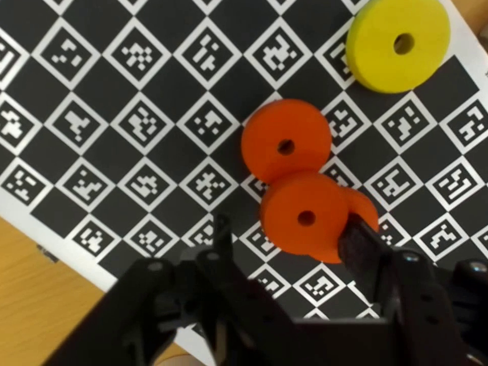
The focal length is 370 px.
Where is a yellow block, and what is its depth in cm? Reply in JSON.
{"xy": [400, 61], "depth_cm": 14.0}
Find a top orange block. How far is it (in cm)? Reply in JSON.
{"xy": [293, 206], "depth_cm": 15.1}
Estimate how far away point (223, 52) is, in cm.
14.9
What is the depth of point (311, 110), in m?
0.15
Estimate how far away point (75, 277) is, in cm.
21.7
